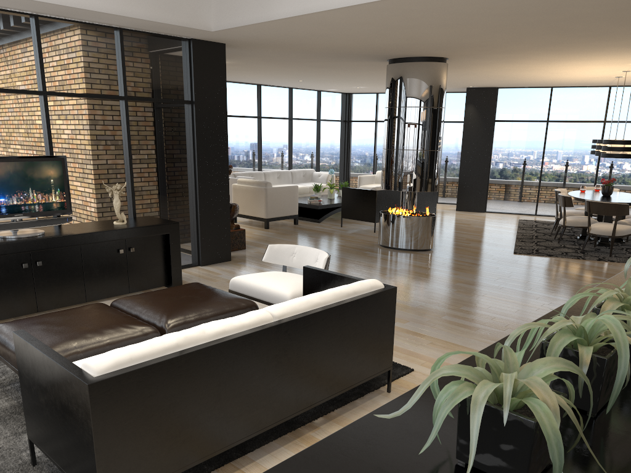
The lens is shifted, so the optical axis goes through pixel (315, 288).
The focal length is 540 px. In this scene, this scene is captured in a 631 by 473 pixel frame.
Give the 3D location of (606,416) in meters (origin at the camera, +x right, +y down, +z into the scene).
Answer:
(0.67, 0.30, 1.26)

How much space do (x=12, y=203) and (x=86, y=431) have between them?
3.59 m

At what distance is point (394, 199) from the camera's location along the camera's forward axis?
9.98 m

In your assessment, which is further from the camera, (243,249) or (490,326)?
(243,249)

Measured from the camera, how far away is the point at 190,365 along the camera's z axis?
95.3 inches

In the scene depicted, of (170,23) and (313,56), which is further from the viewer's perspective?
(313,56)

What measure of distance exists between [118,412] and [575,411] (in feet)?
5.57

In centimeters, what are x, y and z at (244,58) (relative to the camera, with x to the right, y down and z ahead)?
(-104, -339, 802)

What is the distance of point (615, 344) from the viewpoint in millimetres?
1227

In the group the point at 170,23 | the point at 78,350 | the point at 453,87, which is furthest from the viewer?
the point at 453,87

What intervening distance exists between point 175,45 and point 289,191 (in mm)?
4110

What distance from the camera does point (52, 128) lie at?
5522 millimetres

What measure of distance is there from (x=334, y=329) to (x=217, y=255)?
4.40 meters

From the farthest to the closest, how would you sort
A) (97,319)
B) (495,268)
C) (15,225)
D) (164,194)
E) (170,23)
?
(495,268) → (164,194) → (170,23) → (15,225) → (97,319)

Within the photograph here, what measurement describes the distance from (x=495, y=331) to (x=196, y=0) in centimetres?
451

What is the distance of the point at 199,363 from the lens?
2.46 metres

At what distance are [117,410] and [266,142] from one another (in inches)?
441

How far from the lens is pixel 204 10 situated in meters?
5.78

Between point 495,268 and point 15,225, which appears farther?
point 495,268

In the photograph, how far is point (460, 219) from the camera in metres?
11.5

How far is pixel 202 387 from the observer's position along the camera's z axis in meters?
2.50

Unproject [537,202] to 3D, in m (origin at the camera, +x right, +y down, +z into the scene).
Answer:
(4.96, -1.93, 12.14)

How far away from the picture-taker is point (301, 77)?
34.8ft
